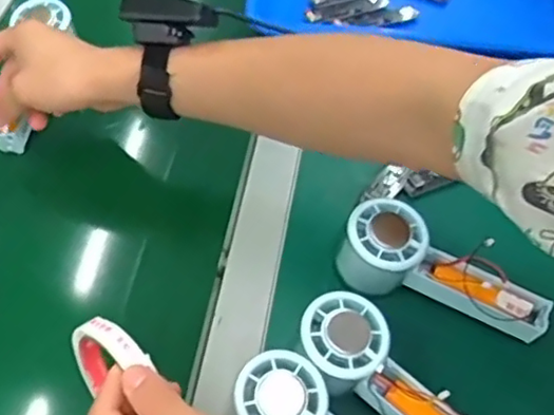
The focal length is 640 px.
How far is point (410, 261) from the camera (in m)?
0.451
